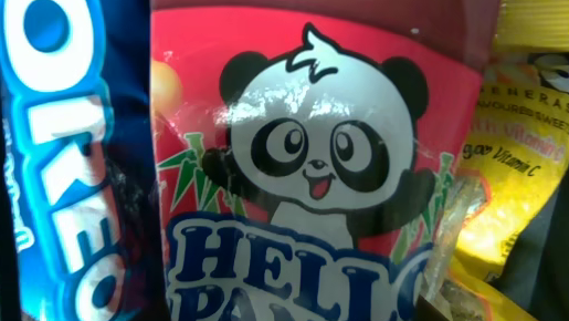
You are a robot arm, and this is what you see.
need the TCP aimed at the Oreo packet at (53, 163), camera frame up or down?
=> The gripper should go up.
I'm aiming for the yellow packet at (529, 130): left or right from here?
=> From what I can see, right.
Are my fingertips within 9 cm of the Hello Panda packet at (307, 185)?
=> Yes
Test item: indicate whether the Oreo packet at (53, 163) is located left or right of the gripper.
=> Left, that's it.
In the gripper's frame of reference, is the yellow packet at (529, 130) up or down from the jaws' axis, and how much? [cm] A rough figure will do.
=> Nudge it 3 cm up.
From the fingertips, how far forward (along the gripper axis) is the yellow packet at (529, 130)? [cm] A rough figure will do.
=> 5 cm in the pointing direction.
